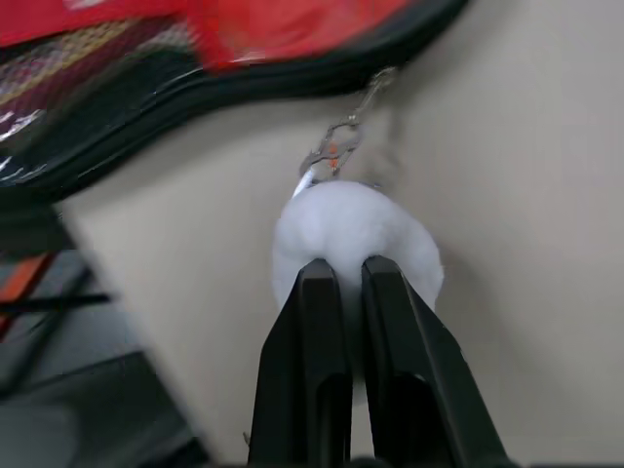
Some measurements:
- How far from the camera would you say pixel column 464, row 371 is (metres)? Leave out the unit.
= 0.06
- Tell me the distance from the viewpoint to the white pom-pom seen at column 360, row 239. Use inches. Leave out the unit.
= 3
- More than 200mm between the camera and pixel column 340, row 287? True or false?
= False
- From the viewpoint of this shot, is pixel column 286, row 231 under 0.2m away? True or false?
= True
